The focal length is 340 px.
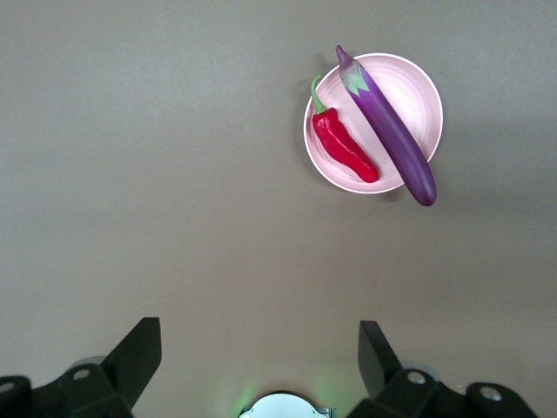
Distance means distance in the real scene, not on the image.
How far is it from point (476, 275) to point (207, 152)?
1.634ft

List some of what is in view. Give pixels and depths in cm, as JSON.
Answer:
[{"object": "pink plate", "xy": [416, 95], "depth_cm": 48.4}]

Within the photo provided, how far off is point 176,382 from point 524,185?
0.738 m

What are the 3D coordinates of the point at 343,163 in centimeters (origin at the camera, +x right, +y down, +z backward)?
(9.2, -7.3, -50.1)

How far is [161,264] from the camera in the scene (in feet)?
2.007

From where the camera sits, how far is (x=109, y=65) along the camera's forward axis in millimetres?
511

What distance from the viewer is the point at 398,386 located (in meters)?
0.101

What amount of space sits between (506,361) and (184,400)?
63.9cm

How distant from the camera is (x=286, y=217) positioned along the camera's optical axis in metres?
0.567

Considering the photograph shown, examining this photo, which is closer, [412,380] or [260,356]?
[412,380]

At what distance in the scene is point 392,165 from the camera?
0.520 m

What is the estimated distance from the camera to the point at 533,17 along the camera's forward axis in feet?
1.491

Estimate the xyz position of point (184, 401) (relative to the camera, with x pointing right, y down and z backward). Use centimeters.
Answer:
(-20.6, 40.1, -71.0)

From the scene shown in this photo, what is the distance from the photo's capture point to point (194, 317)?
0.641 metres

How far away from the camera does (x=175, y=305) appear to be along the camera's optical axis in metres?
0.636

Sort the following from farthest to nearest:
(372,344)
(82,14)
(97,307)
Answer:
(97,307) → (82,14) → (372,344)

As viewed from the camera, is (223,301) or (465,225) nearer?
(465,225)

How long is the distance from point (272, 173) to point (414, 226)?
0.249 meters
